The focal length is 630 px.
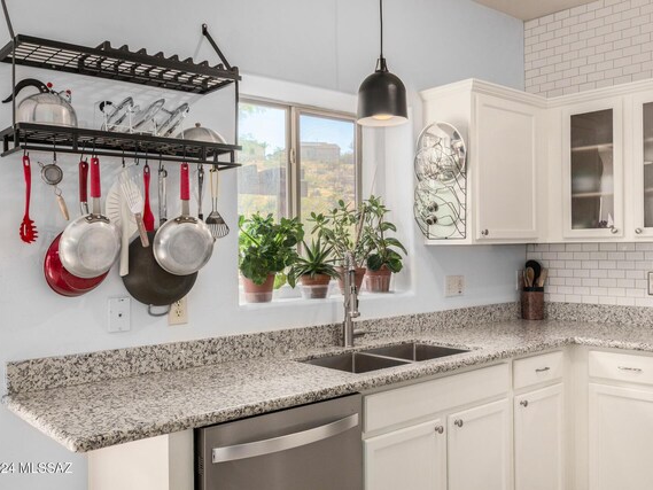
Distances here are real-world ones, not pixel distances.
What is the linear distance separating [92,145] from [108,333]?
2.06ft

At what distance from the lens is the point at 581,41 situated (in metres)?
3.68

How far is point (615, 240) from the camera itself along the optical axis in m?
3.24

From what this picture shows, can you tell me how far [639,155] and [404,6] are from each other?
1.41 meters

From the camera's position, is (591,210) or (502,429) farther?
(591,210)

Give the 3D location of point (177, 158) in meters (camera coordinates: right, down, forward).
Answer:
(-0.52, -0.30, 2.24)

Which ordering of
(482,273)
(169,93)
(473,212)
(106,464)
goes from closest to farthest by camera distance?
1. (106,464)
2. (169,93)
3. (473,212)
4. (482,273)

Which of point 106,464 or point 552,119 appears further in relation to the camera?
point 552,119

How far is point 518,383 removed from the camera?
2.80 meters

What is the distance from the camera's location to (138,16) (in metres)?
2.26

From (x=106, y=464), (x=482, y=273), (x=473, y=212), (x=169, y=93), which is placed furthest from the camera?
(x=482, y=273)

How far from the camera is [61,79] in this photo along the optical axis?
6.86 ft

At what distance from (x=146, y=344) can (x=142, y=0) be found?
122 cm

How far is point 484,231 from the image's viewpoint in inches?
123

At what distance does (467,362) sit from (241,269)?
39.1 inches

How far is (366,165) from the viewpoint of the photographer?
334cm

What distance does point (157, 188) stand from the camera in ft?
7.51

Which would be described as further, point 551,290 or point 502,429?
point 551,290

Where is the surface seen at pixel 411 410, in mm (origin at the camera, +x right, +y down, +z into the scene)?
(308, 598, 2290)

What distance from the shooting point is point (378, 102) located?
233 cm

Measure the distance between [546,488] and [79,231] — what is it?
239 cm

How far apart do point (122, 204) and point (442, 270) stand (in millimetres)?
1836

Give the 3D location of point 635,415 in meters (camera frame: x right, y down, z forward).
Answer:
(1.40, 0.77, 2.84)
